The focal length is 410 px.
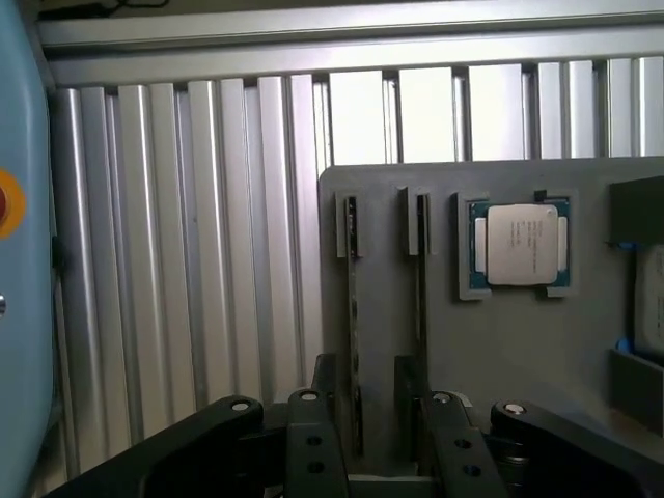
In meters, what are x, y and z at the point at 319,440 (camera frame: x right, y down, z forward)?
(-0.003, 0.040, 0.087)

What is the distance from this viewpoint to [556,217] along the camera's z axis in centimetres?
21.3

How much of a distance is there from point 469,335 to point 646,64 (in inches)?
7.33

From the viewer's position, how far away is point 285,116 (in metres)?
0.24

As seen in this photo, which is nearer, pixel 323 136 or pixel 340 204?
pixel 340 204

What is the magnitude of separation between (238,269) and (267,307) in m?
0.03

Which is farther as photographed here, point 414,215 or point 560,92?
point 560,92

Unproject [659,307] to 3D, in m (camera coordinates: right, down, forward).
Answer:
(0.167, 0.027, 0.205)

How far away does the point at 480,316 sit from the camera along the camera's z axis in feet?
0.75

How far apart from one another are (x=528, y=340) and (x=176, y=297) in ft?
0.67

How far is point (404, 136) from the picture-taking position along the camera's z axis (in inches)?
9.23

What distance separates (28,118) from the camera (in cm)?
19.6

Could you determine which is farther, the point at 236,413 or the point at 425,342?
the point at 425,342

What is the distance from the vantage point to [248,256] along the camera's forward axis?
0.24m

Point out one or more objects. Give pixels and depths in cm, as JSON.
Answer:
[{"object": "ram", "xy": [354, 332], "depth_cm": 22.7}, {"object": "processor", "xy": [522, 244], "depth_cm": 21.3}, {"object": "worktop", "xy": [187, 259], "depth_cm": 24.1}, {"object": "parts holder", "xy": [540, 352], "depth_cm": 23.0}, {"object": "grey holder", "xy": [519, 352], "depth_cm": 23.0}]

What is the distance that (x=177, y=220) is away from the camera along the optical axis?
240 millimetres

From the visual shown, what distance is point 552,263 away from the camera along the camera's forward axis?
0.21 metres

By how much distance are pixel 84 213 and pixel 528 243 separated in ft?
0.82
